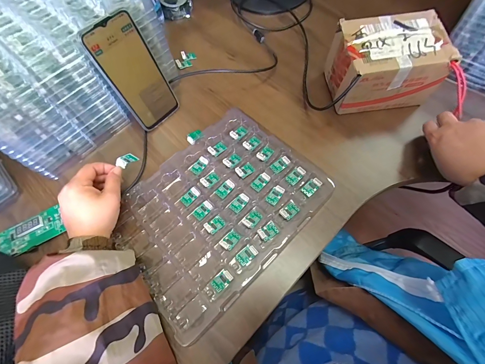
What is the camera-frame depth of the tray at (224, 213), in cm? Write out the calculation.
Edge pixels: (315, 164), (163, 318)
Physical span across the line of sight ≈ 30.7 cm
Apparent span = √((315 − 163)² + (318 − 164)²) = 216 px
Focal length ≈ 250 px
Depth = focal length × physical span ÷ apparent span = 250 × 30.7 ÷ 216 = 35.5 cm
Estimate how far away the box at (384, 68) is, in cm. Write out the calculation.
Edge pixels: (325, 59), (461, 59)
Physical span across the line of sight ≈ 21.4 cm
Apparent span = 461 − 325 = 136 px
Depth = focal length × physical span ÷ apparent span = 250 × 21.4 ÷ 136 = 39.3 cm
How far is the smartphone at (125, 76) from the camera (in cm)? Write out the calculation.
Edge pixels: (101, 19), (162, 122)
Physical span across the line of sight ≈ 17.7 cm
Apparent span = √((162 − 101)² + (122 − 19)²) = 120 px
Depth = focal length × physical span ÷ apparent span = 250 × 17.7 ÷ 120 = 36.9 cm
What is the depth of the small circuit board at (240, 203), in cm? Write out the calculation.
Edge pixels: (246, 195), (232, 211)
Physical span across the line of sight ≈ 3.1 cm
Apparent span = √((246 − 232)² + (211 − 195)²) = 21 px
Depth = focal length × physical span ÷ apparent span = 250 × 3.1 ÷ 21 = 36.9 cm
